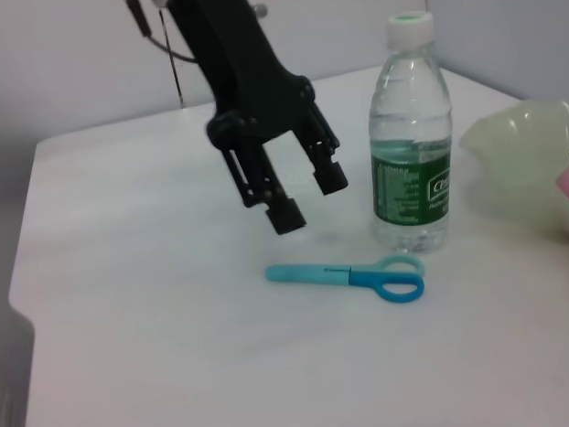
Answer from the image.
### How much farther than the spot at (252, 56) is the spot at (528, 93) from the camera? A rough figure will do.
35 centimeters

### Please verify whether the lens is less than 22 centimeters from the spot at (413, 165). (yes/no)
No

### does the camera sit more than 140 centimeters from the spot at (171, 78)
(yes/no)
No

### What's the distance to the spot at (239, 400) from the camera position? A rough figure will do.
33 centimeters

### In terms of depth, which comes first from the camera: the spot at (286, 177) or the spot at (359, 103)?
The spot at (286, 177)

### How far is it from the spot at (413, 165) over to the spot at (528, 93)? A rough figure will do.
37 centimeters

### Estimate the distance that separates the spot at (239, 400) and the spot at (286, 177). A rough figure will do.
30 centimeters

